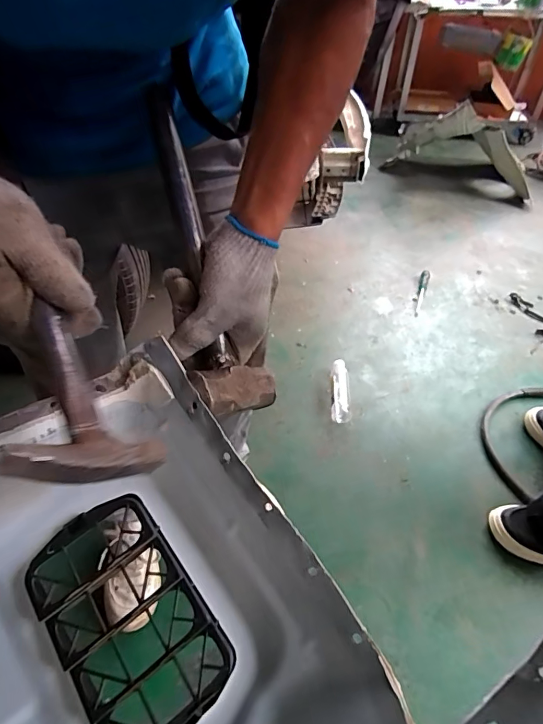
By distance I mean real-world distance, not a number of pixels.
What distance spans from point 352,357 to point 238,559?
3.451ft

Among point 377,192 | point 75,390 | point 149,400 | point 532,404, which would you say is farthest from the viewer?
point 377,192

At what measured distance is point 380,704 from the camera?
24.6cm

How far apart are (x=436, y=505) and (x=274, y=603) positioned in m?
0.791

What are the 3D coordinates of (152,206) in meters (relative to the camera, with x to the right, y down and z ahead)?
(-0.141, -0.185, 0.489)

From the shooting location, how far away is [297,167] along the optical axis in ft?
1.159

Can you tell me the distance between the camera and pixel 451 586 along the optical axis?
811 millimetres

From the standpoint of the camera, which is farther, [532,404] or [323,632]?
[532,404]

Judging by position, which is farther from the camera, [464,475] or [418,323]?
[418,323]

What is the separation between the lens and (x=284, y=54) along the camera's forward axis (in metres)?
0.352

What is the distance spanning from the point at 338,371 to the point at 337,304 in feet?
1.217

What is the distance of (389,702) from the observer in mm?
245

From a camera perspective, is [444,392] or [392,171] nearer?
[444,392]

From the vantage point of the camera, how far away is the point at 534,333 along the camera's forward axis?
1408mm

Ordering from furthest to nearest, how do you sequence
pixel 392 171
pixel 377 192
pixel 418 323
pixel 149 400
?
pixel 392 171 → pixel 377 192 → pixel 418 323 → pixel 149 400

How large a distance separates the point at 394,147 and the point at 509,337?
1697 millimetres

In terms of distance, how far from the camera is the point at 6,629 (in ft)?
0.969

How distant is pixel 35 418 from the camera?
0.310 meters

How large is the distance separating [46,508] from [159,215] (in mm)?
339

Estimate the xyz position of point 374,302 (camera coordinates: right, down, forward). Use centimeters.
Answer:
(38.2, -22.1, 152.7)

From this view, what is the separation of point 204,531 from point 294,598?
0.082m

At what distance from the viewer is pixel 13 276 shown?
26.4 cm

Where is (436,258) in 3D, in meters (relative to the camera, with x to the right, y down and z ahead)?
(0.726, -0.453, 1.812)
